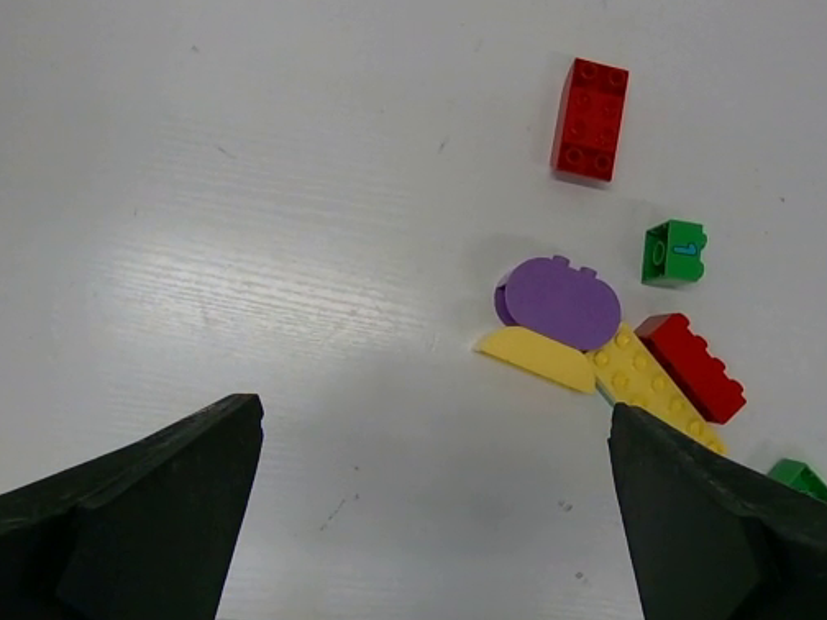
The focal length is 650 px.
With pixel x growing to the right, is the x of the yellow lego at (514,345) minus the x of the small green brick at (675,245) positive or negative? Negative.
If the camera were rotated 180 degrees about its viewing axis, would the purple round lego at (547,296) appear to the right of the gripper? No.
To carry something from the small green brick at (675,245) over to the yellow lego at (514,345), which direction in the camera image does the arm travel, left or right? Left.
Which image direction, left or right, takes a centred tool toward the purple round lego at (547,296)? Right.
